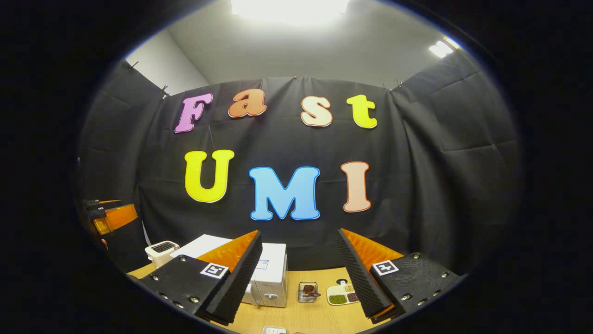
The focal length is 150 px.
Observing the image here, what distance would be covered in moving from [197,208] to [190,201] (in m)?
0.056

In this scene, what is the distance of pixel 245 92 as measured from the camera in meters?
0.726

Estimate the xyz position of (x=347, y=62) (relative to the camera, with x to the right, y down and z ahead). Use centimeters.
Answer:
(64.2, -155.3, 134.2)

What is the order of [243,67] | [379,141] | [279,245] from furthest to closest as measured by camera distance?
[243,67]
[379,141]
[279,245]

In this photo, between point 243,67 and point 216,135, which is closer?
point 216,135

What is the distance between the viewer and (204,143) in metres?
0.659

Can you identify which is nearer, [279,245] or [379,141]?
[279,245]

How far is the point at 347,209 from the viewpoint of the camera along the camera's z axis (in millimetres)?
687

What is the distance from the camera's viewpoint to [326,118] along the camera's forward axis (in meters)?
0.754

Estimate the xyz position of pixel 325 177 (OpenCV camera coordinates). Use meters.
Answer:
(0.136, 0.041, 0.703)

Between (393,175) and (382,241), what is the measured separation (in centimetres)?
44.3

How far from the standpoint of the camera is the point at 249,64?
1466 millimetres

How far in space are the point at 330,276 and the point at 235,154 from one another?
0.824 m

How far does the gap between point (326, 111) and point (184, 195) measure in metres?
0.940

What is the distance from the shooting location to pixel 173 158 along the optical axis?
62.2 centimetres

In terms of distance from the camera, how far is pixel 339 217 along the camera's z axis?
2.227 feet

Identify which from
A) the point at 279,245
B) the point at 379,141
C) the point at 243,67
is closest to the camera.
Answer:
the point at 279,245

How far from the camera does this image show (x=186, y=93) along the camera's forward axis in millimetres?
686

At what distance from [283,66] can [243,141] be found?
1.670 metres

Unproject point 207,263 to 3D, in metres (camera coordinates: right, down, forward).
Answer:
(-0.059, 0.070, 0.065)

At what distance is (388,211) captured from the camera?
2.269 feet

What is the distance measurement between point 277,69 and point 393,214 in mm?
2235
